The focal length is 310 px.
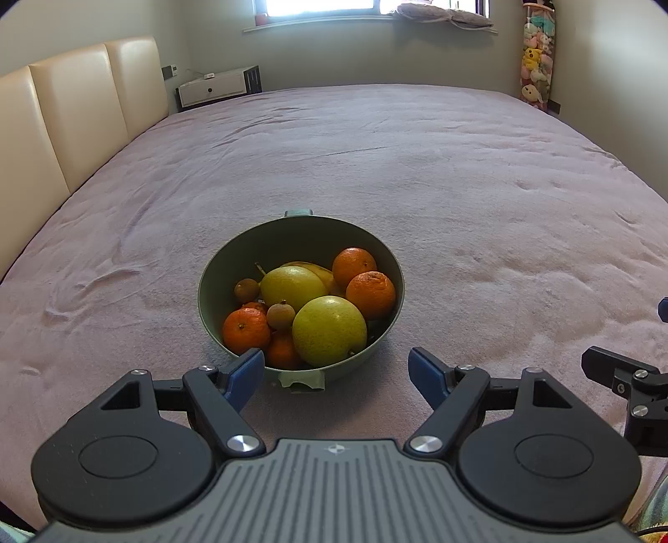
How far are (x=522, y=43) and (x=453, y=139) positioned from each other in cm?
209.9

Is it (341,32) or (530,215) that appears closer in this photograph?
(530,215)

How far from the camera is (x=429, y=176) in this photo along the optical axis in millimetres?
564

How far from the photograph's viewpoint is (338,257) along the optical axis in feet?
1.047

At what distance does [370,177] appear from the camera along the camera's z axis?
0.575 meters

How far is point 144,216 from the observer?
554 mm

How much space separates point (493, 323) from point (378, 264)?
14.7cm

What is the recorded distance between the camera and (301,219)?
1.161ft

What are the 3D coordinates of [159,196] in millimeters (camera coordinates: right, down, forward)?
(-405, -192, 614)

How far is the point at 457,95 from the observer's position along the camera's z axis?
114.4 cm

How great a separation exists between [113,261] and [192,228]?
16.3 cm

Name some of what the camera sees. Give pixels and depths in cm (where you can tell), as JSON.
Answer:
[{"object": "green bowl", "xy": [217, 267], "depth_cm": 31.1}, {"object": "large yellow-green pear", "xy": [329, 330], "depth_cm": 24.9}, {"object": "cream headboard", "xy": [75, 113]}, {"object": "bed cover", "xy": [459, 188], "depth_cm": 52.6}]

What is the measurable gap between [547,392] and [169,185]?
785 mm

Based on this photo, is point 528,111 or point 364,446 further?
point 528,111

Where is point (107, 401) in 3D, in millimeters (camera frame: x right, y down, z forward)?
(-66, 35, 67)

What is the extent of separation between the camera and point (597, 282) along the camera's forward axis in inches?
13.15

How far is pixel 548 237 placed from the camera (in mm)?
411

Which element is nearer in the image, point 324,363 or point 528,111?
point 324,363
